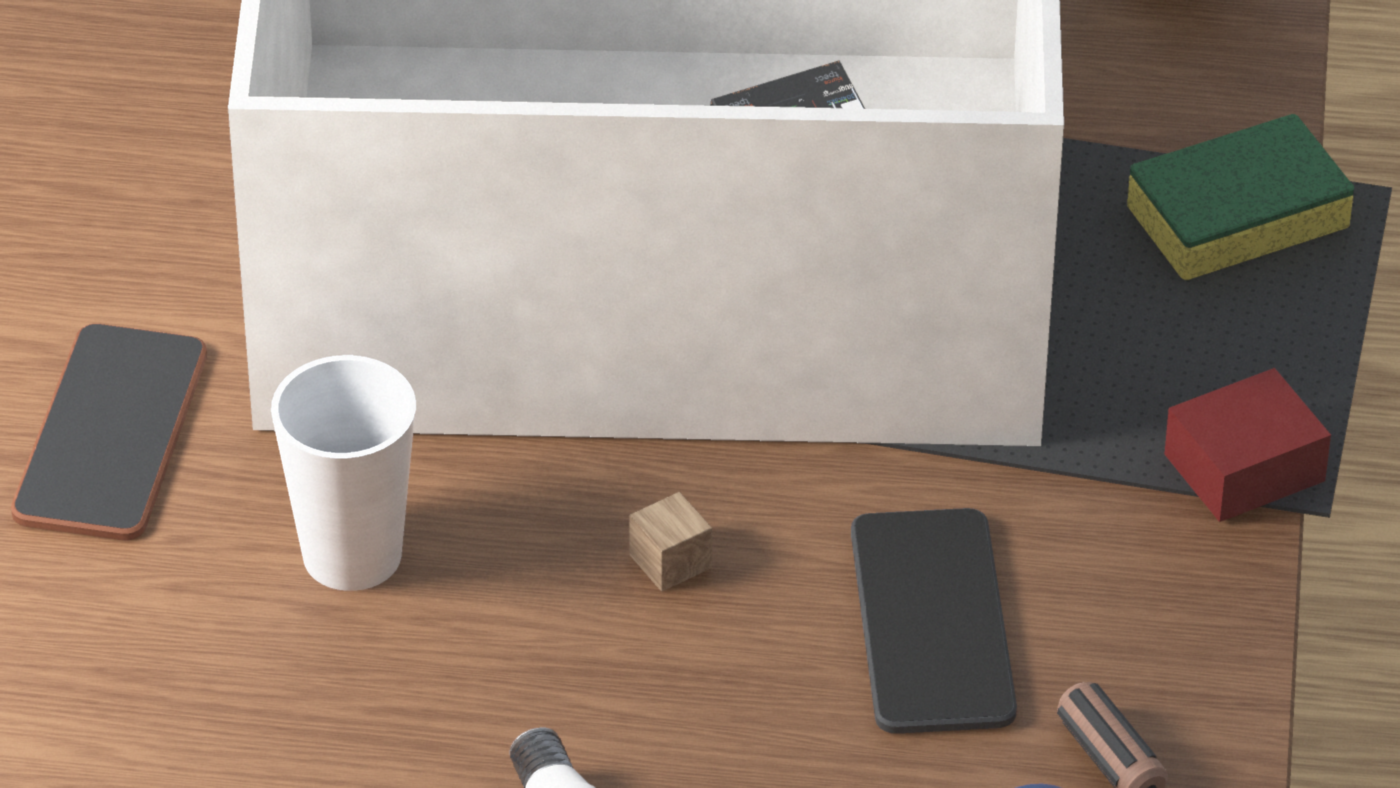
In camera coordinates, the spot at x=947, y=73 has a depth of 2.9 m.
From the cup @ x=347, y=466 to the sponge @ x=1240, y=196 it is 0.5 m.
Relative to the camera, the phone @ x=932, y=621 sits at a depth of 2.7 m.
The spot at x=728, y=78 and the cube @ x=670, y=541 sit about 0.4 m from each other.
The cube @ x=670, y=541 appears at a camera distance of 2.7 m.
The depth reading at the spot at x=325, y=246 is 2.7 m.
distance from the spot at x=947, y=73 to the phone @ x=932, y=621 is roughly 0.4 m
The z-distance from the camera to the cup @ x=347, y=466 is 2.6 m.
